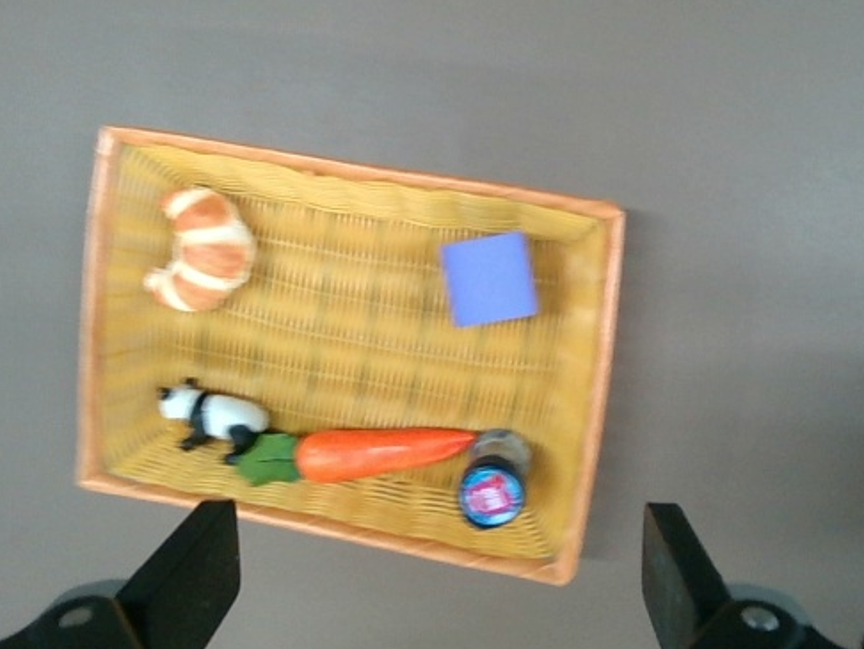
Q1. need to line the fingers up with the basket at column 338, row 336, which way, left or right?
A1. left

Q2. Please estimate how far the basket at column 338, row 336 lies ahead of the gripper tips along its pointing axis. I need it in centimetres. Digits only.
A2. 40.9

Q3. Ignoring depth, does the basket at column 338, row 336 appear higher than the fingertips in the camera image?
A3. yes

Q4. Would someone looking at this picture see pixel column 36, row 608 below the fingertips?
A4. yes

